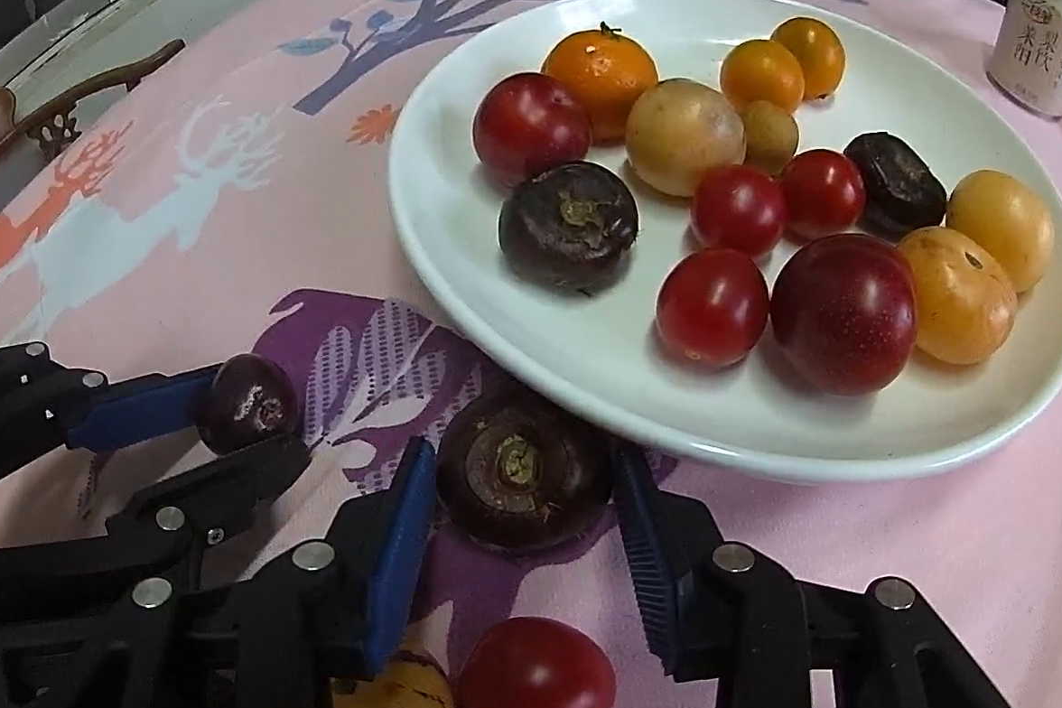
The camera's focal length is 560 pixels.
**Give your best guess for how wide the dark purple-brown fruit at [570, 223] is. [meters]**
0.039 meters

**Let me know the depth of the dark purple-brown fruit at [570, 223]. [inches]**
6.0 inches

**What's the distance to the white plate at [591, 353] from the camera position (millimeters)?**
147 millimeters

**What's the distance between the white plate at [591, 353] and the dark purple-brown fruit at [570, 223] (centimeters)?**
3.6 centimeters

